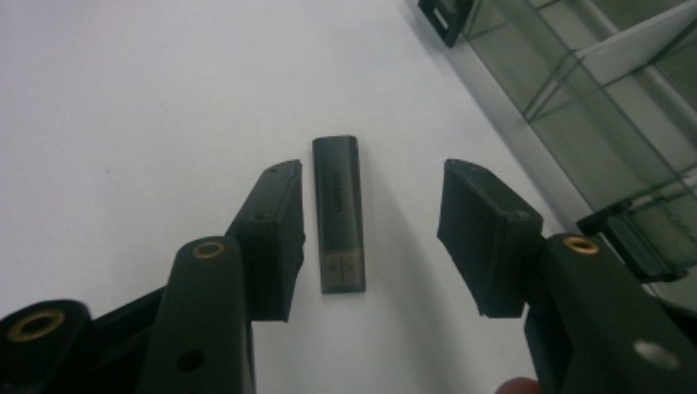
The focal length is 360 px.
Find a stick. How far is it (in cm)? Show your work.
Pixel: (339, 212)
Opposite edges: (334, 137), (344, 293)
Span in pixels = √((344 - 334)² + (293 - 137)²) = 156 px
Actual span ≈ 6.0 cm
Distance from the camera = focal length × actual span / span in pixels = 360 × 6.0 / 156 = 13.8 cm
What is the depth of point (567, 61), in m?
0.113
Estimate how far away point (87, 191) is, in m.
0.151
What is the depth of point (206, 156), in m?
0.154
